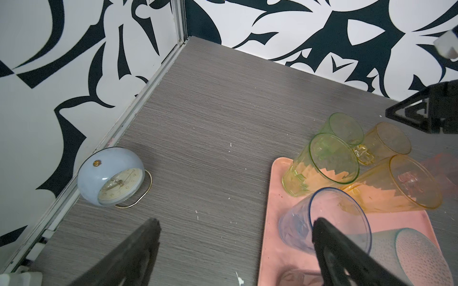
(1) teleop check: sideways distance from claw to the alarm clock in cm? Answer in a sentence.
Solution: Measured sideways from the fingers, the position of the alarm clock is 18 cm left.
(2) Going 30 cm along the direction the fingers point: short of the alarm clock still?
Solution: No.
